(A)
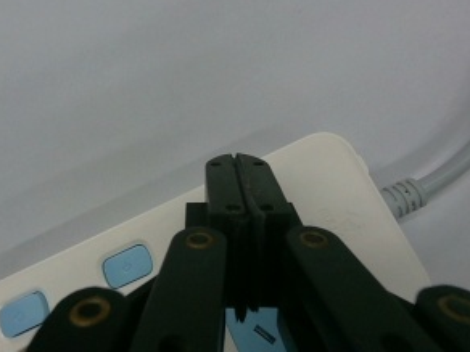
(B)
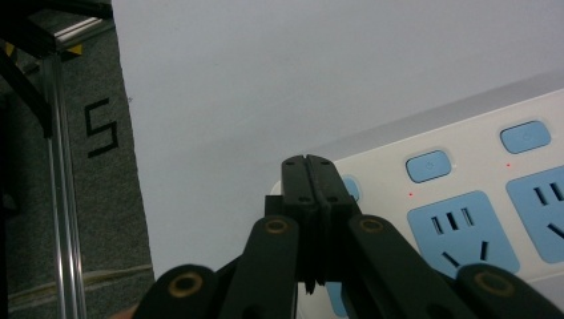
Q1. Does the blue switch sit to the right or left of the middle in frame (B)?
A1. right

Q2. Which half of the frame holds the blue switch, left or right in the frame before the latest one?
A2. left

